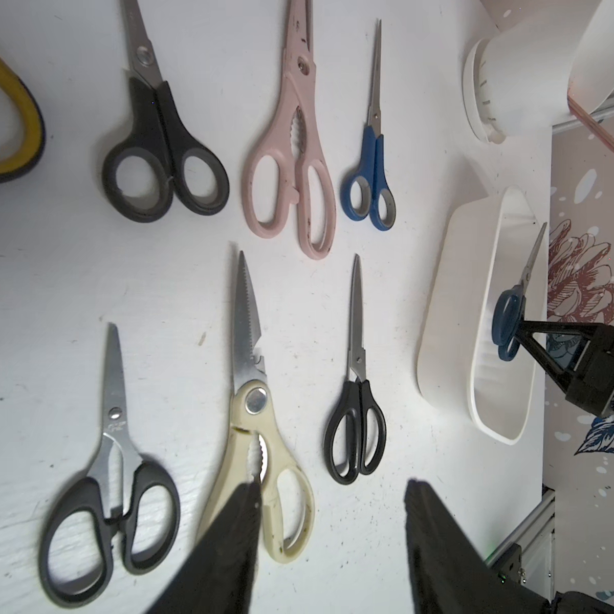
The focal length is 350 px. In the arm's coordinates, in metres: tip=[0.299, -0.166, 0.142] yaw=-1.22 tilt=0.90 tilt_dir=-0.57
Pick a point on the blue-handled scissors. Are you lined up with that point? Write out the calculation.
Blue-handled scissors: pixel (369, 173)
Spot straight below the gripper: (166, 404)
Gap right in the picture ≈ 0.155 m
Gap up in the picture ≈ 0.154 m
Picture right, in the arm's axes = (cos(yaw), sin(yaw)) = (cos(-1.22), sin(-1.22)) = (0.344, -0.939)
Picture up, in the arm's axes = (-sin(yaw), cos(yaw)) = (0.939, 0.344)
Move = gap right · picture right + gap up · picture up = 0.155 · (0.344, -0.939) + 0.154 · (0.939, 0.344) = (0.198, -0.093) m
New position = tip + move = (0.299, -0.166) + (0.198, -0.093) = (0.497, -0.259) m
Distance to move = √(0.198² + (-0.093)²) = 0.219 m
Lined up (within 0.02 m)? 0.219 ≥ 0.02, so no
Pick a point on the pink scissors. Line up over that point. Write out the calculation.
Pink scissors: pixel (298, 52)
Spot straight below the gripper: (166, 404)
Gap right in the picture ≈ 0.078 m
Gap up in the picture ≈ 0.212 m
Picture right, in the arm's axes = (cos(yaw), sin(yaw)) = (cos(-1.22), sin(-1.22)) = (0.344, -0.939)
Picture up, in the arm's axes = (-sin(yaw), cos(yaw)) = (0.939, 0.344)
Move = gap right · picture right + gap up · picture up = 0.078 · (0.344, -0.939) + 0.212 · (0.939, 0.344) = (0.226, 0.000) m
New position = tip + move = (0.299, -0.166) + (0.226, 0.000) = (0.525, -0.166) m
Distance to move = √(0.226² + 0.000²) = 0.226 m
Lined up before moving (within 0.02 m)? 0.226 ≥ 0.02, so no
